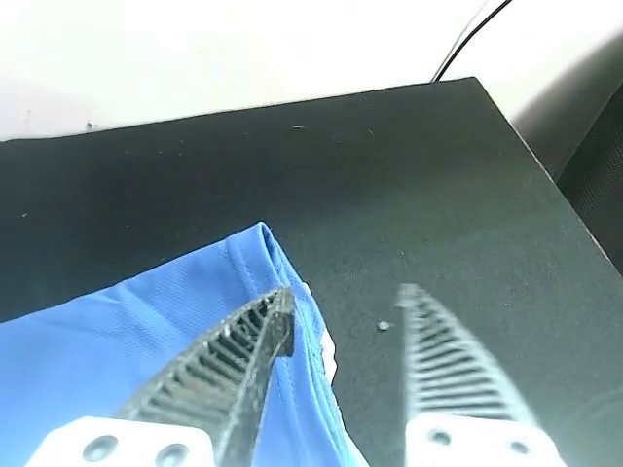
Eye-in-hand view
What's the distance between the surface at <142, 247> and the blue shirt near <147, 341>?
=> 0.072 m
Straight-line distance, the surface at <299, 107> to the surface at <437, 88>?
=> 0.140 m
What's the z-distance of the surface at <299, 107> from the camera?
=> 0.380 m
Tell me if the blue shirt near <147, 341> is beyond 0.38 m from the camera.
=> no
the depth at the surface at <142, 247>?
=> 0.292 m
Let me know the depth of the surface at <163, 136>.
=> 0.339 m
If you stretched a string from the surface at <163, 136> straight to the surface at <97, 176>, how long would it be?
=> 0.057 m
